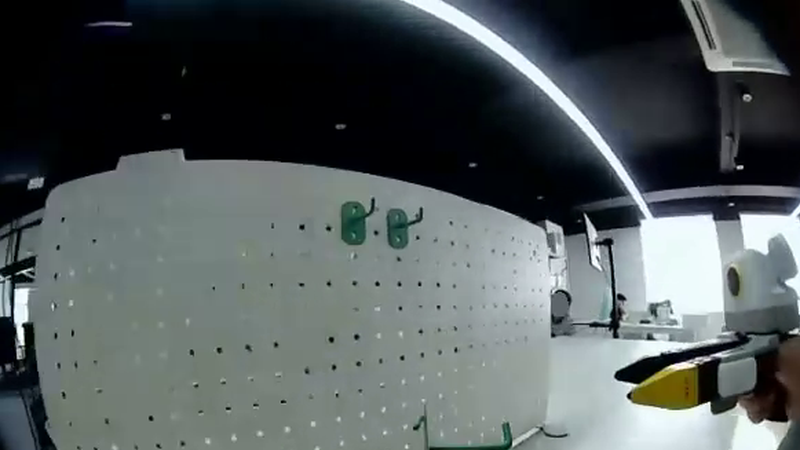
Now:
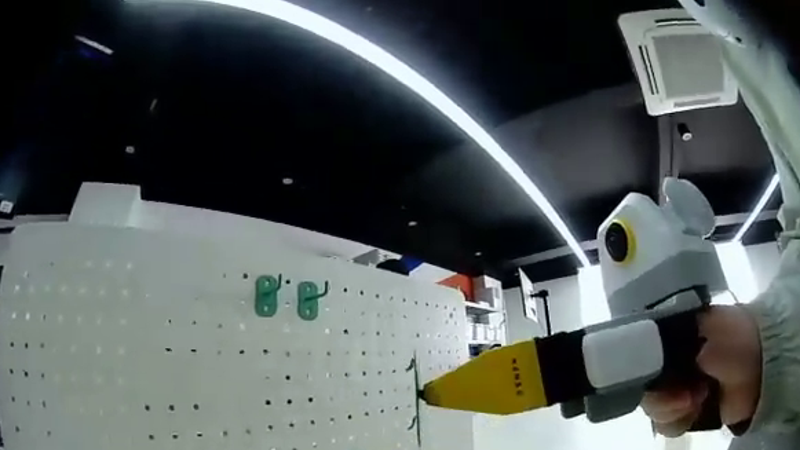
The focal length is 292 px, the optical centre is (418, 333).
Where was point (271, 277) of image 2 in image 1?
[359, 203]
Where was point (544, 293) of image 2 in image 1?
[609, 242]
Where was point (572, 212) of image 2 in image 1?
[634, 162]
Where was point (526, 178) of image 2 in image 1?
[589, 123]
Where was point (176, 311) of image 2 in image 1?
[252, 243]
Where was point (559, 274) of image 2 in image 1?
[622, 224]
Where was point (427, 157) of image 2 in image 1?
[485, 99]
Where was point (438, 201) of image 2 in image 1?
[499, 143]
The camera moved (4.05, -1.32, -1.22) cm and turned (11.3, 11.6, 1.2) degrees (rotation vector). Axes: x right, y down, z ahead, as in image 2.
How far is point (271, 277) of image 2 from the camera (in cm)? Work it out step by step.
Match in image 1: (359, 203)
Lens distortion: too large to triangulate
Depth ≈ 27.5 cm
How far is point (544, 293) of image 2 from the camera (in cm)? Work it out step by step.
Match in image 1: (609, 242)
Lens distortion: too large to triangulate
Depth ≈ 221.4 cm
